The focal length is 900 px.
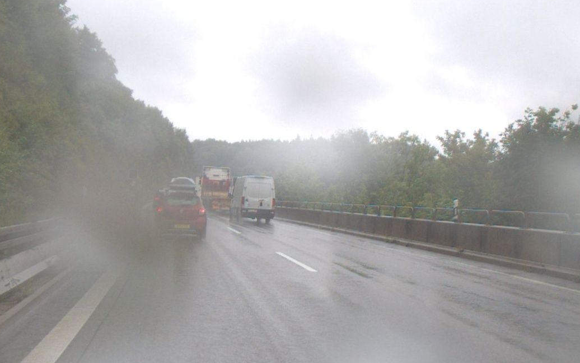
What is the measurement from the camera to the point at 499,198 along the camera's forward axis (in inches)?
1546

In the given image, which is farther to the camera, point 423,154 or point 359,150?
point 423,154

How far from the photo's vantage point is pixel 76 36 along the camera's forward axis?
70513mm

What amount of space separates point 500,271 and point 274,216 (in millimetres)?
31906

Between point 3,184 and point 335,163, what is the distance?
45073mm

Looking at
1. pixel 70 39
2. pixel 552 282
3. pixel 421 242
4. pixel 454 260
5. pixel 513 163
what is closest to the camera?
pixel 552 282

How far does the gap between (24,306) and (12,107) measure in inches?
935

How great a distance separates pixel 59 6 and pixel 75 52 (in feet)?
13.2

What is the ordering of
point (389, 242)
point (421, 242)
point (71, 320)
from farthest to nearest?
point (389, 242), point (421, 242), point (71, 320)

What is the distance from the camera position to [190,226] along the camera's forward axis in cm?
2891

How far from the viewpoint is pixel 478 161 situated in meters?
44.3

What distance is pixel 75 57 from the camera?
72272 mm

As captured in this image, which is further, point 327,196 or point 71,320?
point 327,196

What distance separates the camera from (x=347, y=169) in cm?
6424

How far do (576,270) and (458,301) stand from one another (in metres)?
9.38

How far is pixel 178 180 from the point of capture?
2903cm

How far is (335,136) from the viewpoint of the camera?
65539 millimetres

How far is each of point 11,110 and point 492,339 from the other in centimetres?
2341

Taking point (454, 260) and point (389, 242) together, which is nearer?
point (454, 260)

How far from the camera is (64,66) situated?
229 ft

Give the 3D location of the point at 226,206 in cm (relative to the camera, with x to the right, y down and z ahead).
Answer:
(-489, 185, 6917)

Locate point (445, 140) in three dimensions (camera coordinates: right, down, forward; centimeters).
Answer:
(785, -198, 4640)

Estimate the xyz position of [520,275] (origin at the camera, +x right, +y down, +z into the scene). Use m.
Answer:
(4.72, 1.84, 18.92)
